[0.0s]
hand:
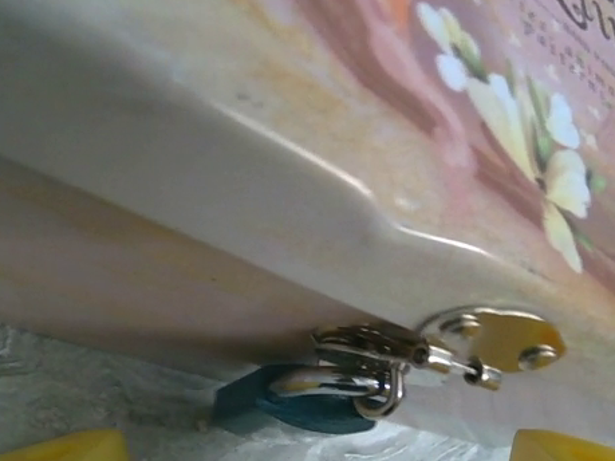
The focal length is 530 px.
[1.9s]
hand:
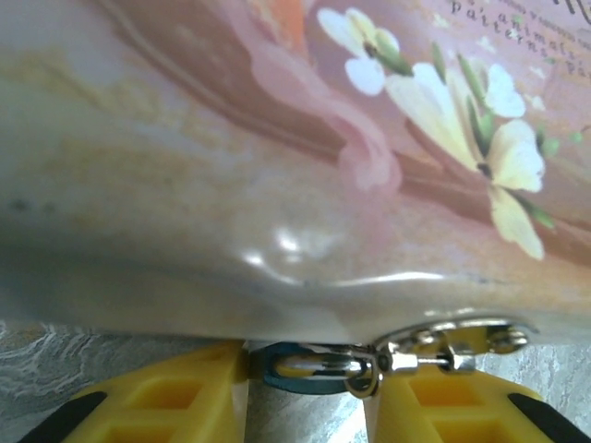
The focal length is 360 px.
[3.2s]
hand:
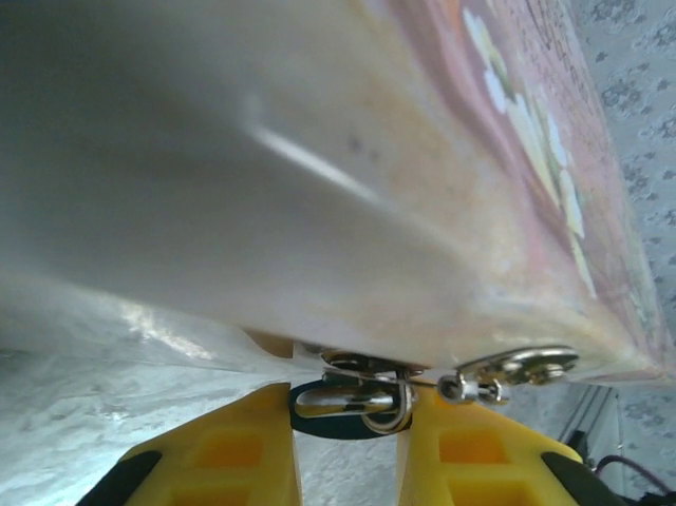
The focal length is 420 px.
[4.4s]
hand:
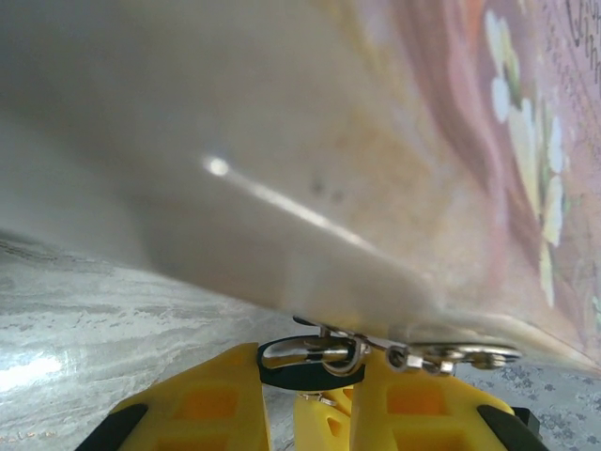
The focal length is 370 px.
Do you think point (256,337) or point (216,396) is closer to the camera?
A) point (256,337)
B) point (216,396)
B
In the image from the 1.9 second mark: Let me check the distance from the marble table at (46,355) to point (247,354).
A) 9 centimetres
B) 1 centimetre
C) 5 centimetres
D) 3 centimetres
C
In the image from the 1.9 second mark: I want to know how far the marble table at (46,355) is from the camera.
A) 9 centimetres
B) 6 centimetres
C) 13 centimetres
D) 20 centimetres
A
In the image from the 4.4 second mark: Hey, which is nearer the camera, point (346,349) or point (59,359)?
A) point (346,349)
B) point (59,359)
A
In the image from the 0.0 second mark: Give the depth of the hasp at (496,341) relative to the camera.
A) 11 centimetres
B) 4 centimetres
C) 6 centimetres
C
